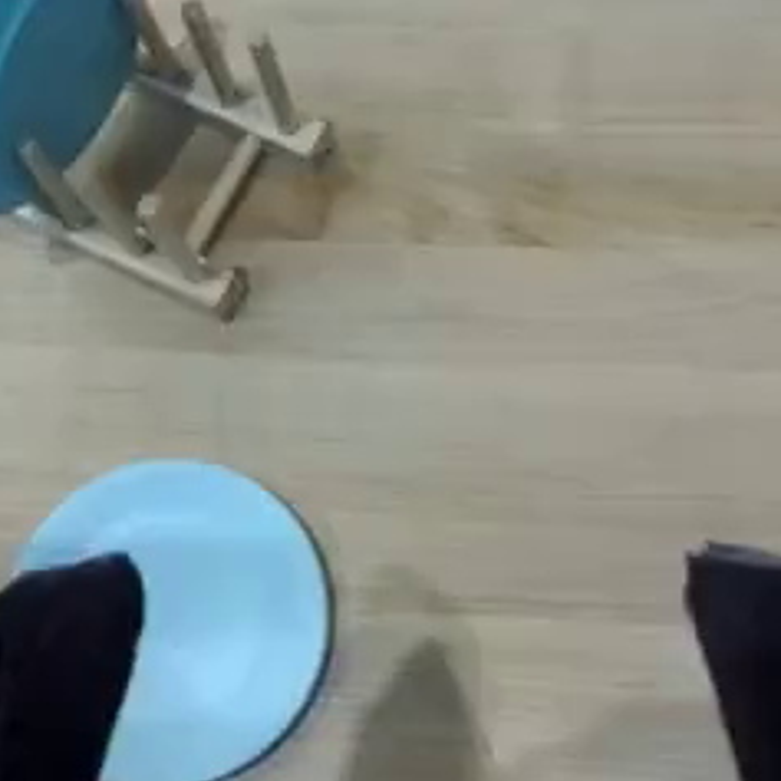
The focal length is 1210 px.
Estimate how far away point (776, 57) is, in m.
0.452
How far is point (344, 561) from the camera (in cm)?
42.4
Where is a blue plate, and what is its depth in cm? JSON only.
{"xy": [176, 624], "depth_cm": 41.9}
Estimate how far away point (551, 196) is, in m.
0.448
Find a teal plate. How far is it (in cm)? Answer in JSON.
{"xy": [41, 51], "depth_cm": 37.8}
